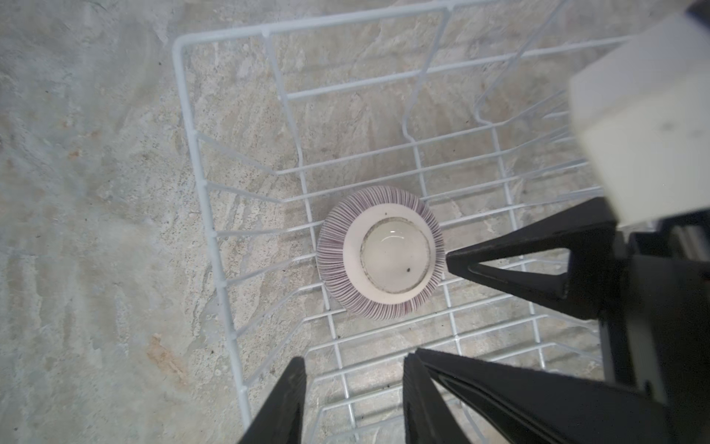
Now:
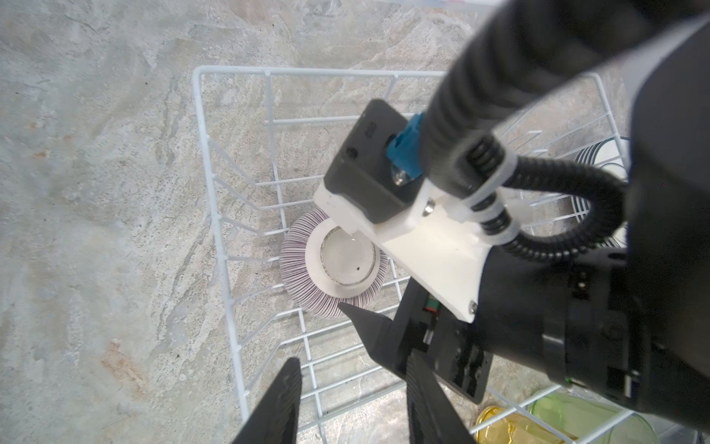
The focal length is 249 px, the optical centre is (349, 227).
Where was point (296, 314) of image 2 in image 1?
[326, 317]
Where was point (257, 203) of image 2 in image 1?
[282, 193]
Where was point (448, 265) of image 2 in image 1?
moved
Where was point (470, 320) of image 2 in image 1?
moved
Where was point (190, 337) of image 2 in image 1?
[223, 335]
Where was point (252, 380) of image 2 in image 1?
hidden
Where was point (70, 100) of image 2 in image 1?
[92, 93]
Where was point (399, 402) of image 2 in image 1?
hidden
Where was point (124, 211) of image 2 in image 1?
[152, 207]
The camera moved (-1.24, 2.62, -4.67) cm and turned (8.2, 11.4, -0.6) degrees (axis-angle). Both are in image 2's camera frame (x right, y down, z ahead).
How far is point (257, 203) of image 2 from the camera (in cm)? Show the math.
In image 1: (282, 193)
Lens distortion: small
Without the rotation = (282, 193) rotated by (-8.2, -11.4, 0.6) degrees = (226, 227)
Shift in x = 226 - 257 = -31 px
Pixels from centre = 226 - 349 = -123 px
Depth = (focal length * move right - pixels from centre * move ahead) / shift = (249 * (-1.24) - (-123) * (-4.67)) / (-31) = (-308.76 - 574.41) / (-31) = -883.17 / (-31) = 28.5 cm
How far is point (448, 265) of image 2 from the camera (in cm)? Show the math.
In image 1: it moved, so can't triangulate
Depth by eye ≈ 11.5 cm
